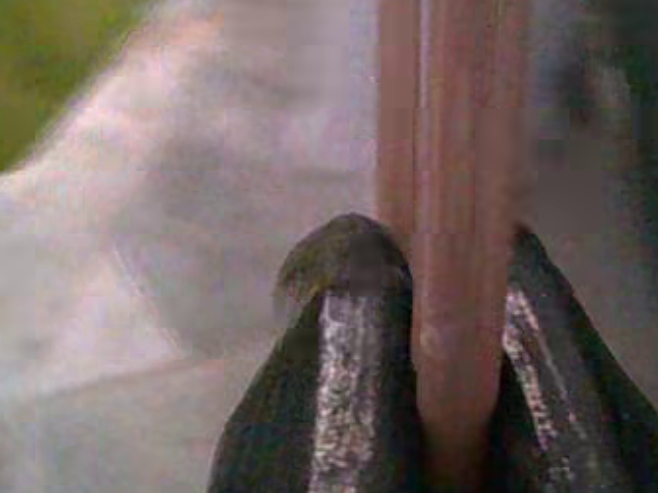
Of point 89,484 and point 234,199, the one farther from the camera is point 234,199.
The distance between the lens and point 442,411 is 65 millimetres.
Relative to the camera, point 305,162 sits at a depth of 947 millimetres.
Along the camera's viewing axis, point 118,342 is 845 millimetres out.
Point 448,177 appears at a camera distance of 61 millimetres.
